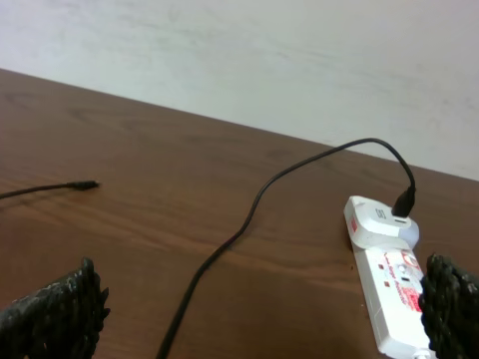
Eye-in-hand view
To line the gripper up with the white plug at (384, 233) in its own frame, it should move 13.3 centimeters right and 12.3 centimeters down.
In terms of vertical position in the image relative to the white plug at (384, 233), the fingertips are further down.
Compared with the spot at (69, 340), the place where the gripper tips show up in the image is higher.
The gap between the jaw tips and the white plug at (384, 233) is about 27.9 centimeters.
